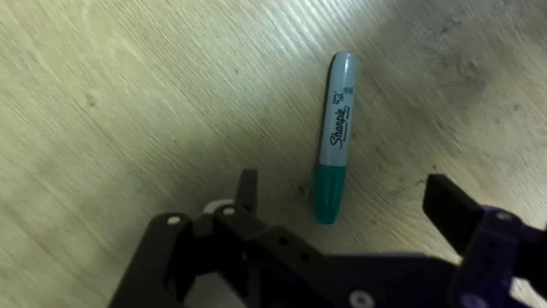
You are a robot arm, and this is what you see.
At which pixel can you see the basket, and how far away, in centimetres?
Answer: I can't find the basket in this picture.
Estimate the camera's range to the point at (303, 90). Roughly is fine. Tell me briefly.
Answer: About 24cm.
Camera distance of the point at (196, 193)? Roughly is fine. Tell me briefly.
Answer: The depth is 26cm.
Any idea how far the marker seen at (335, 137) is from the point at (358, 195)? Roughly is fine. Tell me briefly.
Answer: Estimated: 6cm.
